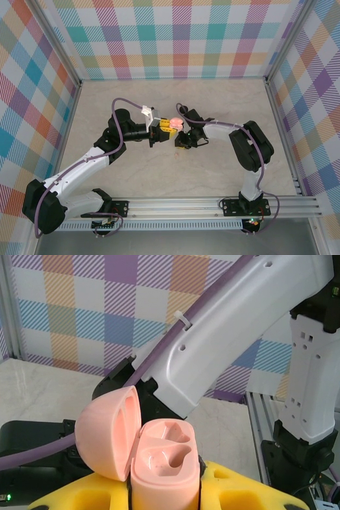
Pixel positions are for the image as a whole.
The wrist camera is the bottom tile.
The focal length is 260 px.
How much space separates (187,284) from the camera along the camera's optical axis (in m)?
0.65

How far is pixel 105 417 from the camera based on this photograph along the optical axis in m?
0.07

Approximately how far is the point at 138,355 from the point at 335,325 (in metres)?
0.20

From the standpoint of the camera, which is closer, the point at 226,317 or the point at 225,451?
the point at 226,317

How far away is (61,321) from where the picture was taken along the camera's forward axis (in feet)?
2.46

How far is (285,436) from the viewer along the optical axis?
420 millimetres

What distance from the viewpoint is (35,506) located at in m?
0.06

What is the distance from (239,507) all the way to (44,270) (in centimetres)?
79.2

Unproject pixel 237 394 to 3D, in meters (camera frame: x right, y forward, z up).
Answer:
(0.203, 0.775, -0.035)

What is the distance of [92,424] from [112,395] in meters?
0.02

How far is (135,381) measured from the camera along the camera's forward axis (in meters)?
0.21

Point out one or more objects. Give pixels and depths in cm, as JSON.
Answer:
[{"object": "charging case", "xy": [162, 485], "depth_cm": 6.4}]

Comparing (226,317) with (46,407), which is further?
(46,407)

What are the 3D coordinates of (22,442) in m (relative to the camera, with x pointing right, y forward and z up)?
(-0.115, 0.194, -0.046)

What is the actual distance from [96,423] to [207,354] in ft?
0.50

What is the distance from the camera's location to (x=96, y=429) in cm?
6.8

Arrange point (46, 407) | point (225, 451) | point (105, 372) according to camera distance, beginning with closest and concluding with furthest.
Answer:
point (225, 451)
point (46, 407)
point (105, 372)

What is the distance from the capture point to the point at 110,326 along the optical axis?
73.5cm
